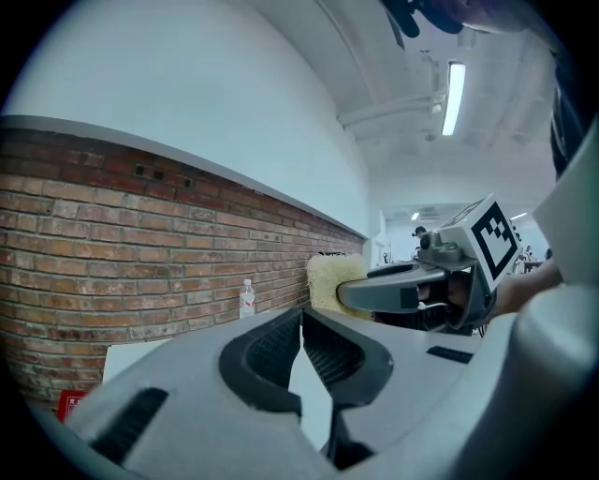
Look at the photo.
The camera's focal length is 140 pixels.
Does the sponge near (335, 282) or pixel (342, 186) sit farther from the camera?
pixel (342, 186)
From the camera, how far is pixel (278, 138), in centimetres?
67.3
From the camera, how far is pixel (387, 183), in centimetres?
258.9
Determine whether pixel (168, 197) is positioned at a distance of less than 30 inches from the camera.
yes
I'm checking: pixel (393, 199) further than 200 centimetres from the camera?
yes
